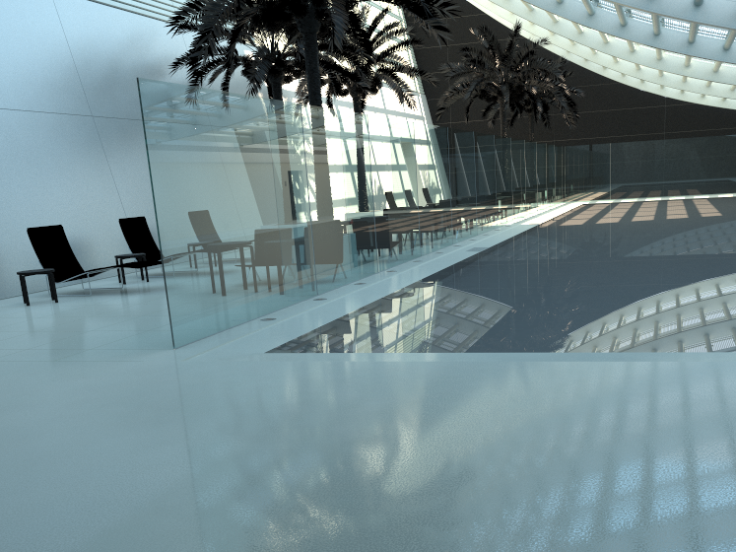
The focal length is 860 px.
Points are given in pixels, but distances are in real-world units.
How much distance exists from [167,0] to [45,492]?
20.6 meters

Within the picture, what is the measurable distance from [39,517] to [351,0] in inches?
501

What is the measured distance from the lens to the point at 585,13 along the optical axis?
83.2ft

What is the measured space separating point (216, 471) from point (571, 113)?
124 feet

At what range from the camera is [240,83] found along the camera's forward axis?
26.1 metres

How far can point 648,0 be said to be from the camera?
62.8 ft

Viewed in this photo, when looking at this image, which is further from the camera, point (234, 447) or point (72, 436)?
point (72, 436)

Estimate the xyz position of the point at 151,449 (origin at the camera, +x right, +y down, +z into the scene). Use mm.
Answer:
(-1380, 1103, 5435)

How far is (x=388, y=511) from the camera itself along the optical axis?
4.08m

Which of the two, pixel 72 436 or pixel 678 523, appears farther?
pixel 72 436

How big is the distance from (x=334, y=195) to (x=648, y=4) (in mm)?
9681

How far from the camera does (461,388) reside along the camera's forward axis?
255 inches

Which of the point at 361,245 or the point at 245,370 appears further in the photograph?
the point at 361,245

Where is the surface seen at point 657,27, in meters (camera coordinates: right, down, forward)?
(7.55, -6.38, 23.37)

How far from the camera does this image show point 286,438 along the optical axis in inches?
216

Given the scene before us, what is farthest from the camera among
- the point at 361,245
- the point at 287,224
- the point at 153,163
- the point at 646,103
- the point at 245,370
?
the point at 646,103

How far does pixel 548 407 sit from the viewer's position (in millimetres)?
5760

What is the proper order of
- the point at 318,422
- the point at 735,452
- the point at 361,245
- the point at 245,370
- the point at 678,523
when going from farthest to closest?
1. the point at 361,245
2. the point at 245,370
3. the point at 318,422
4. the point at 735,452
5. the point at 678,523

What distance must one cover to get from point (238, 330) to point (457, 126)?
37264mm

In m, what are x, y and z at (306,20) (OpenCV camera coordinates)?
(-1.02, -4.29, 15.72)

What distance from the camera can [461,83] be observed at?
3380cm

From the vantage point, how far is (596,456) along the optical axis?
4659 millimetres

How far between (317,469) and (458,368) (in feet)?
8.68
